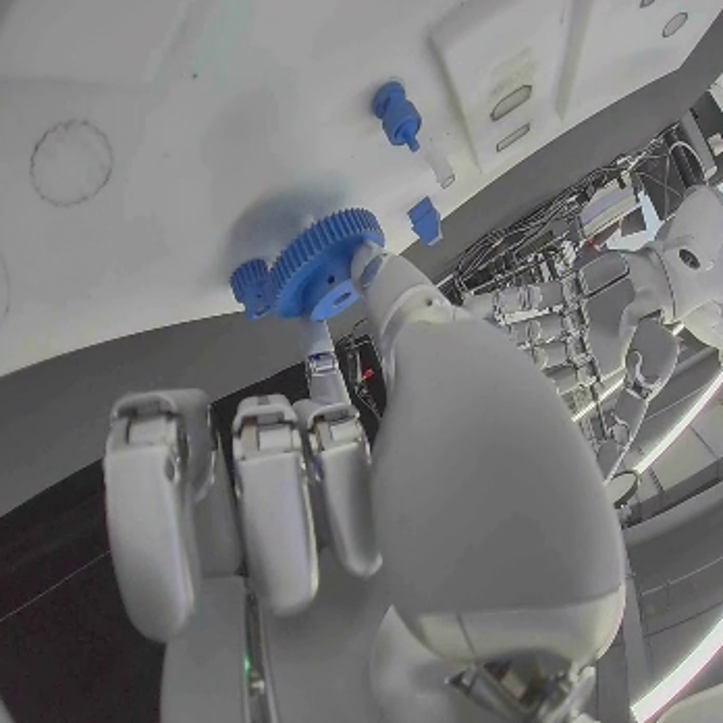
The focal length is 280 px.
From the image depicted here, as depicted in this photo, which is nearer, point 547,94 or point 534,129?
point 547,94

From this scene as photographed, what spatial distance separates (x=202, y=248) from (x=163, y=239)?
0.020 meters

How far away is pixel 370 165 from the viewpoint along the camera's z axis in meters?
0.121

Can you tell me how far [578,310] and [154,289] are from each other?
0.968 feet

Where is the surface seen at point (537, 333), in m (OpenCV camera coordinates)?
(0.151, -0.020, 0.211)

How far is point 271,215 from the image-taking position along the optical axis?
0.382 ft

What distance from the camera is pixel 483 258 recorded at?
519 millimetres

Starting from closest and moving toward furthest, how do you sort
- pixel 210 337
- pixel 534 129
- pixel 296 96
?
pixel 296 96, pixel 534 129, pixel 210 337

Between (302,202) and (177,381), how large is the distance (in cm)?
18.8

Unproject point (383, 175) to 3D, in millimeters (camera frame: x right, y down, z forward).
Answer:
(10, -78, 134)

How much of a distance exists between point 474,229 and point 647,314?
0.810ft

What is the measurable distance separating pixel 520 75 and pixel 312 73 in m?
0.093

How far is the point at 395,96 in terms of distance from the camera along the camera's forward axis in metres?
0.081

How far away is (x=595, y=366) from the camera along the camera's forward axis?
0.192 m

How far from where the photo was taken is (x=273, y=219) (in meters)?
0.120

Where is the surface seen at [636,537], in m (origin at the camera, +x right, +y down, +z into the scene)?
(2.765, 1.474, 1.732)

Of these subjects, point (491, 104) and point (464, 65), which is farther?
point (491, 104)

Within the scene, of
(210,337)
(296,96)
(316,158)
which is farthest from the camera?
(210,337)

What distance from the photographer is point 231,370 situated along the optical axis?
0.309m

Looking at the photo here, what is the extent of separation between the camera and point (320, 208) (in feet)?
0.437

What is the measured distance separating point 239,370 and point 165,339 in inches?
6.82

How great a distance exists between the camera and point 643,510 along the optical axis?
6.282 feet

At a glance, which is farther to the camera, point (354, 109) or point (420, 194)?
point (420, 194)
